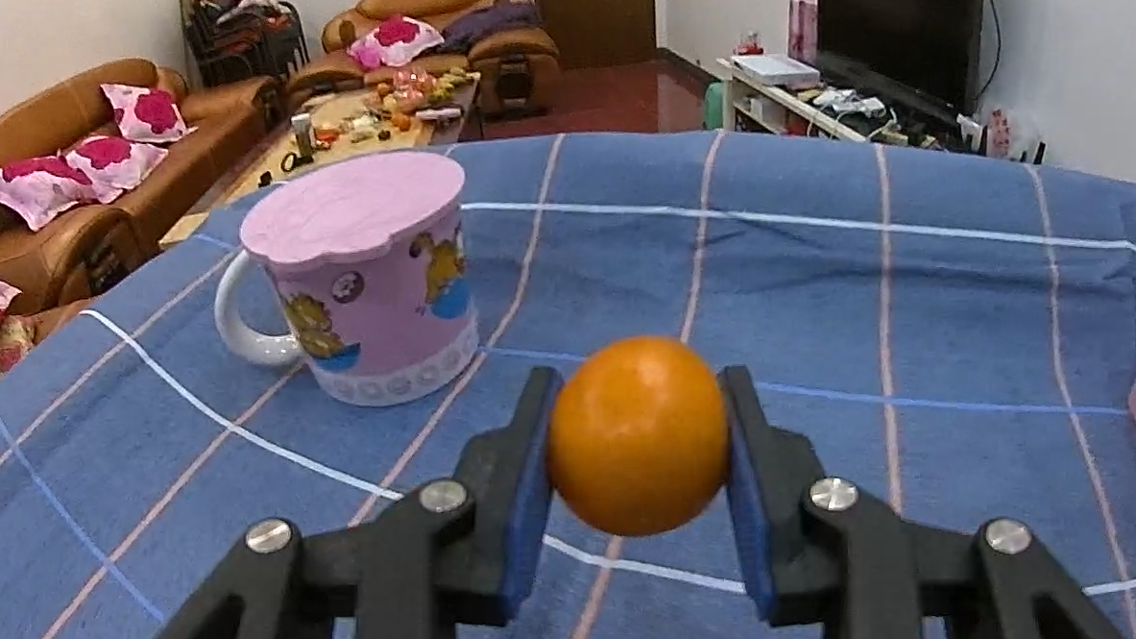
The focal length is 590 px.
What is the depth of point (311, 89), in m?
2.778
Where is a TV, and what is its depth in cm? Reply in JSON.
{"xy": [903, 11], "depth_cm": 150.2}
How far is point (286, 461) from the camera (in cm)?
19.5
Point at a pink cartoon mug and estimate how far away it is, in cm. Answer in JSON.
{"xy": [358, 244], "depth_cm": 19.1}
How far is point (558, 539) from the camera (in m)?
0.170
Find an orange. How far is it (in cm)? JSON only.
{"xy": [636, 427], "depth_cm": 9.3}
